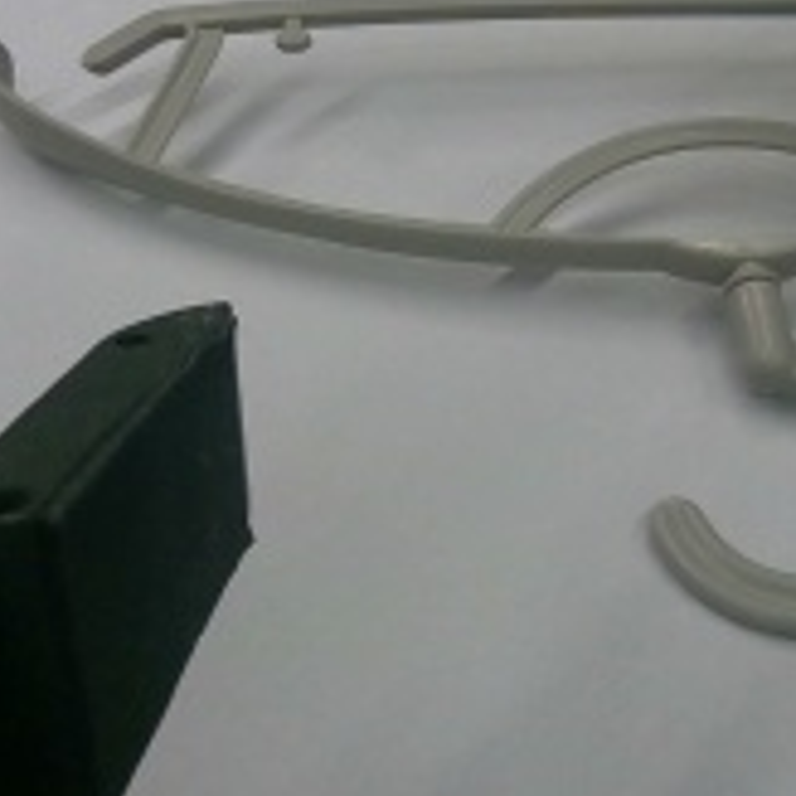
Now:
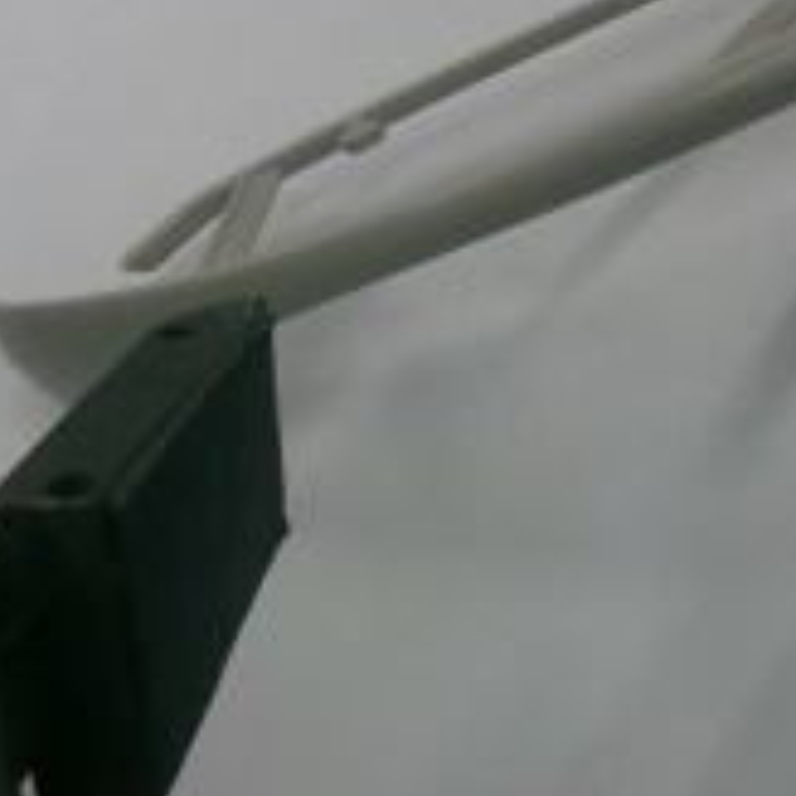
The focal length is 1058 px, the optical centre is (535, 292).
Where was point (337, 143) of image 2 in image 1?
moved
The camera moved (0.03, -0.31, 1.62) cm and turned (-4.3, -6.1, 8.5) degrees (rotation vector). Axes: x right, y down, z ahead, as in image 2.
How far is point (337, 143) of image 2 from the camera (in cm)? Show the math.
Match in image 1: it moved, so can't triangulate
Depth: about 27.3 cm
